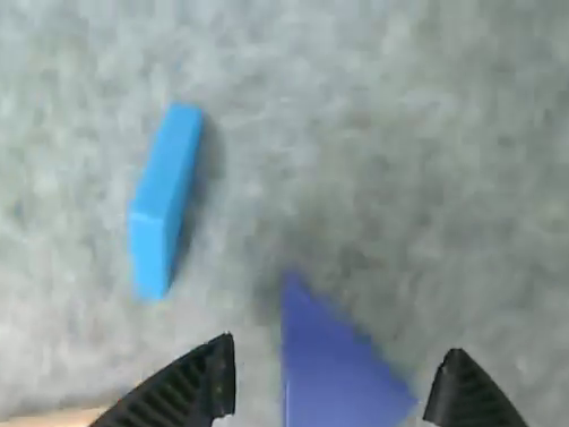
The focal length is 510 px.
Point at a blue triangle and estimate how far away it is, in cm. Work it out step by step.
Position in the image: (344, 399)
Edge pixels: (284, 397), (413, 396)
Size in the image = √((413 - 284)² + (397 - 396)²) = 129 px
Real size ≈ 3.4 cm
Distance from the camera = focal length × real size / size in the image = 510 × 3.4 / 129 = 13.4 cm
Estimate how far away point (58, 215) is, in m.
0.129
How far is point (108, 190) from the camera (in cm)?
12.8
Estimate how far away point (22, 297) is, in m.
0.134
